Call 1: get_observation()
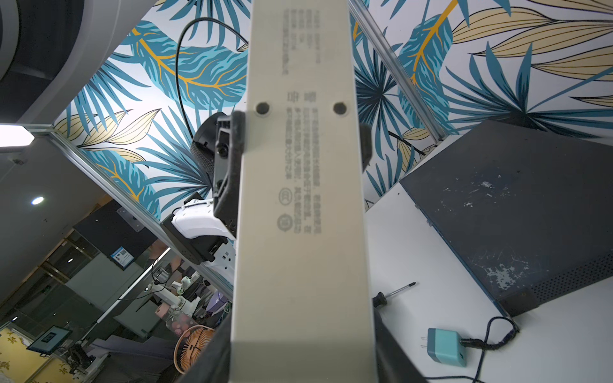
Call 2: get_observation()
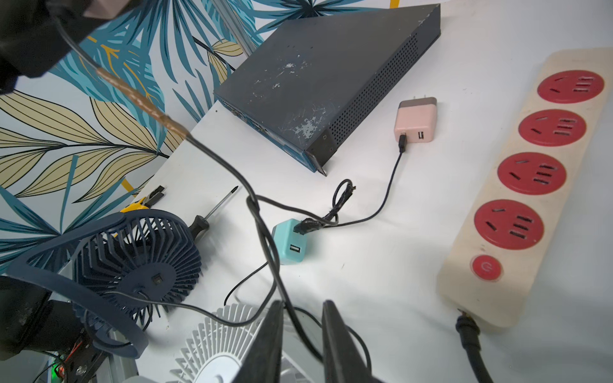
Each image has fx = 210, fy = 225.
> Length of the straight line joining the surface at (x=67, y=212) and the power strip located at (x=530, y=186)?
Approximately 85.9 cm.
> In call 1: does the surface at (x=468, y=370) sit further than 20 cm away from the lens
Yes.
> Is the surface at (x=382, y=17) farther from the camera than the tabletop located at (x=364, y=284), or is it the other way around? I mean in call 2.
The surface at (x=382, y=17).
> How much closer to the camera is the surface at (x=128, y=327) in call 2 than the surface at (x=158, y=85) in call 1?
50.1 cm.
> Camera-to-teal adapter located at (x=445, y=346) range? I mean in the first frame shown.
Approximately 34.2 cm.
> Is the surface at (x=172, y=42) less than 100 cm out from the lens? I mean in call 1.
Yes.
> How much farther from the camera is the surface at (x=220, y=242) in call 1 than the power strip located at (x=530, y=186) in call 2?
33.3 cm.
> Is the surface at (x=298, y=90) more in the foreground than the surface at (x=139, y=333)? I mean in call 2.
No.
